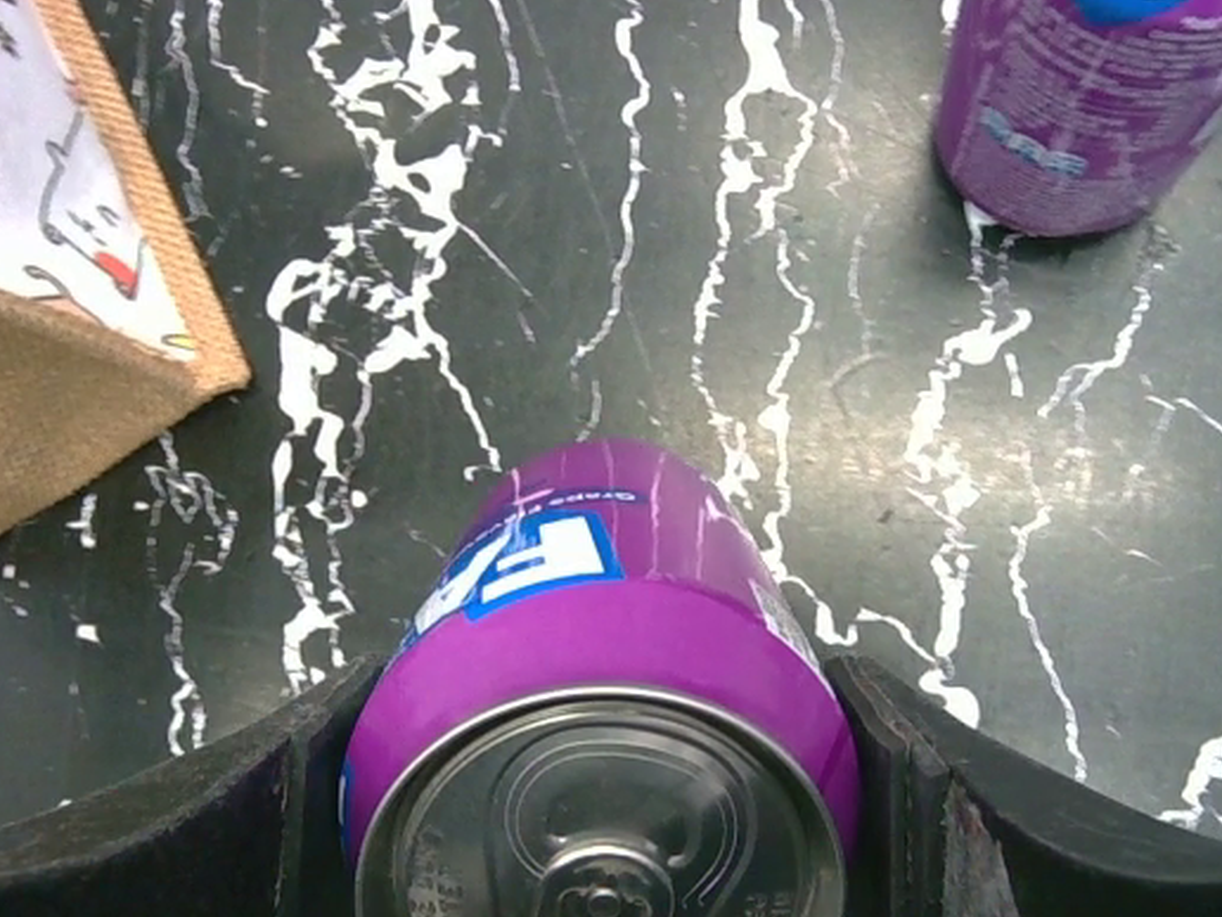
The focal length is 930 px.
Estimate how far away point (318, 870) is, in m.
0.112
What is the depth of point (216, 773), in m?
0.094
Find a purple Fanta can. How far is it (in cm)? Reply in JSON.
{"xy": [1081, 98], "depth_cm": 17.5}
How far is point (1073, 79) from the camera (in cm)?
17.1
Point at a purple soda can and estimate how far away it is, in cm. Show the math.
Position in the image: (602, 776)
Endpoints: (355, 899), (817, 668)
Size in pixels = sqrt((817 - 355)^2 + (899 - 668)^2) = 517 px
Physical size: about 6.0 cm
Distance = focal length * physical size / size in pixels = 930 * 6.0 / 517 = 10.8 cm
